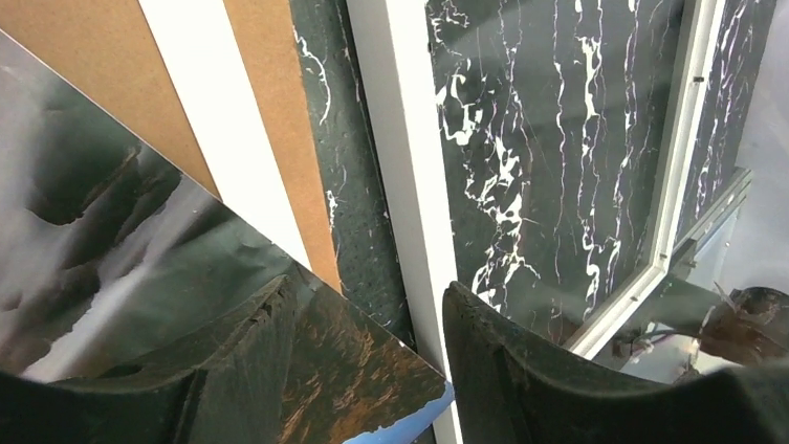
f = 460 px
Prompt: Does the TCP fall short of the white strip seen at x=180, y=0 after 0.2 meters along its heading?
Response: no

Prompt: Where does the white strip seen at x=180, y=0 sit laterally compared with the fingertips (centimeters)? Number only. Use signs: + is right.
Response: -5.8

